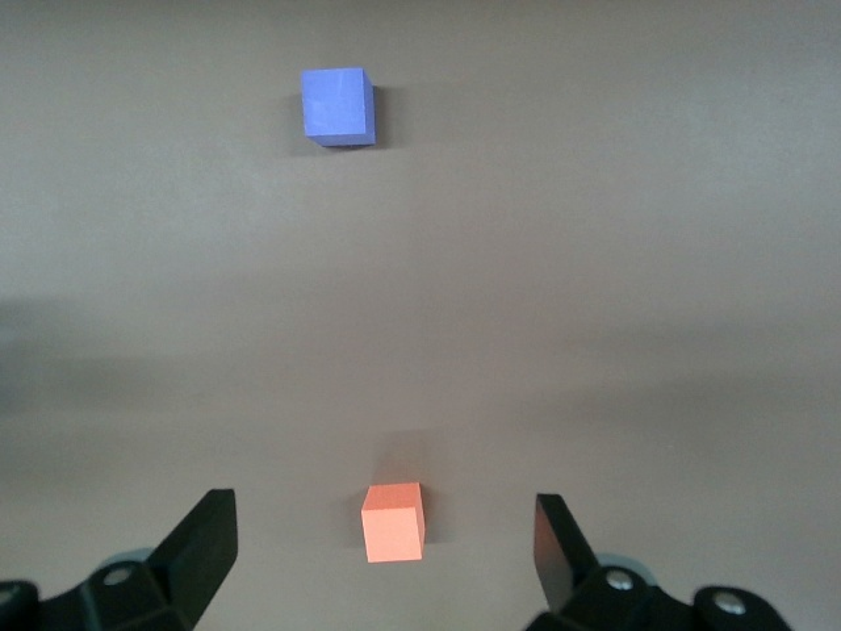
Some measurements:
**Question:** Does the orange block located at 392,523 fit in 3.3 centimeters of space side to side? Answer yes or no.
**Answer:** No.

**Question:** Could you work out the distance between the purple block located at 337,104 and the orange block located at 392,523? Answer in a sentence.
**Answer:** They're about 44 centimeters apart.

